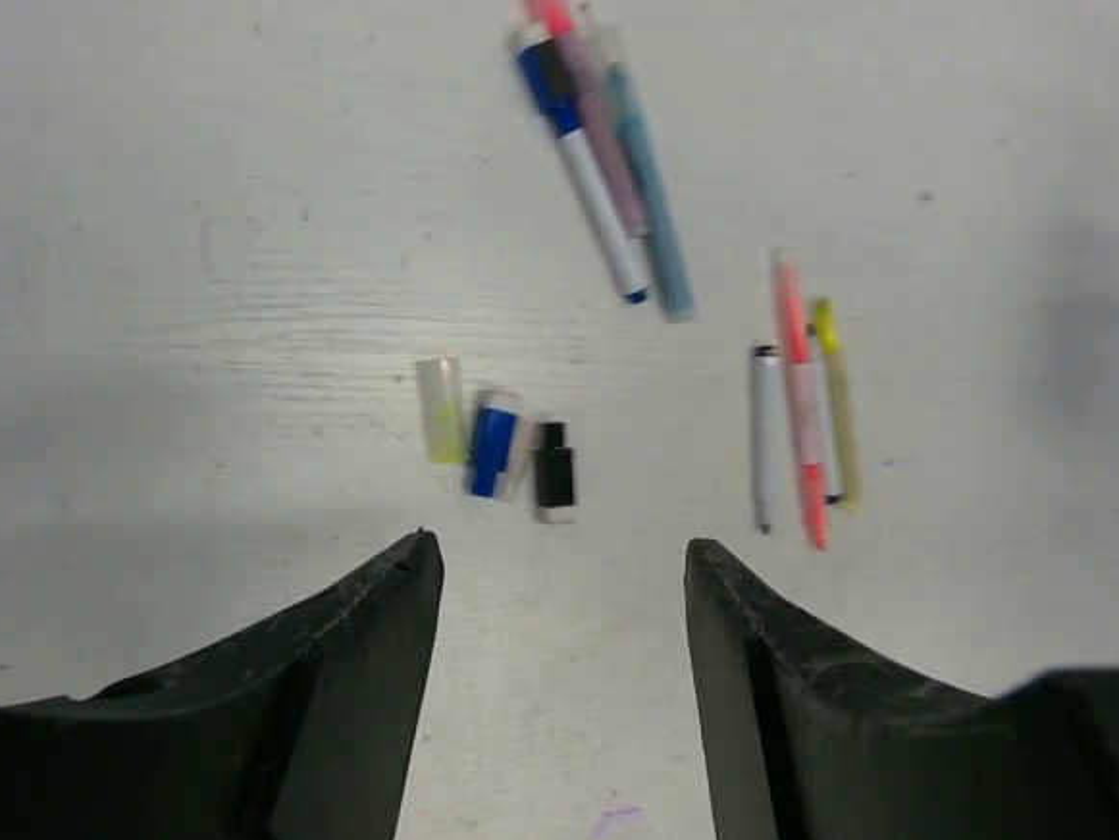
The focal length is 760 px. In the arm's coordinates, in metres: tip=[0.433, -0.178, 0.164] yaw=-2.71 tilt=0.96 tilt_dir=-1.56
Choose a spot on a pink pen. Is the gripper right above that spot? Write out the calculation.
Pink pen: at (598, 126)
Where the gripper would land: (374, 503)
Offset right in the image ≈ 0.083 m
Offset up in the image ≈ 0.146 m
Image right, in the arm's axes = (cos(yaw), sin(yaw)) = (cos(-2.71), sin(-2.71)) = (-0.908, -0.418)
Image up, in the arm's axes = (-sin(yaw), cos(yaw)) = (0.418, -0.908)
Move = offset right × image right + offset up × image up = 0.083 × (-0.908, -0.418) + 0.146 × (0.418, -0.908) = (-0.014, -0.167) m
Target = tip + move = (0.433, -0.178) + (-0.014, -0.167) = (0.419, -0.345) m
Length of the move = √((-0.014)² + (-0.167)²) = 0.168 m
Lined up (within 0.02 m)? 0.168 ≥ 0.02, so no
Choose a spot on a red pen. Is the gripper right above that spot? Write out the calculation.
Red pen: at (800, 376)
Where the gripper would land: (374, 503)
Offset right in the image ≈ 0.194 m
Offset up in the image ≈ 0.054 m
Image right, in the arm's axes = (cos(yaw), sin(yaw)) = (cos(-2.71), sin(-2.71)) = (-0.908, -0.418)
Image up, in the arm's axes = (-sin(yaw), cos(yaw)) = (0.418, -0.908)
Move = offset right × image right + offset up × image up = 0.194 × (-0.908, -0.418) + 0.054 × (0.418, -0.908) = (-0.154, -0.130) m
Target = tip + move = (0.433, -0.178) + (-0.154, -0.130) = (0.279, -0.308) m
Length of the move = √((-0.154)² + (-0.130)²) = 0.202 m
Lined up (within 0.02 m)? 0.202 ≥ 0.02, so no
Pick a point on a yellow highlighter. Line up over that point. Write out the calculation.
Yellow highlighter: at (825, 318)
Where the gripper would land: (374, 503)
Offset right in the image ≈ 0.210 m
Offset up in the image ≈ 0.081 m
Image right, in the arm's axes = (cos(yaw), sin(yaw)) = (cos(-2.71), sin(-2.71)) = (-0.908, -0.418)
Image up, in the arm's axes = (-sin(yaw), cos(yaw)) = (0.418, -0.908)
Move = offset right × image right + offset up × image up = 0.210 × (-0.908, -0.418) + 0.081 × (0.418, -0.908) = (-0.157, -0.161) m
Target = tip + move = (0.433, -0.178) + (-0.157, -0.161) = (0.276, -0.339) m
Length of the move = √((-0.157)² + (-0.161)²) = 0.225 m
Lined up already (within 0.02 m)? 0.225 ≥ 0.02, so no
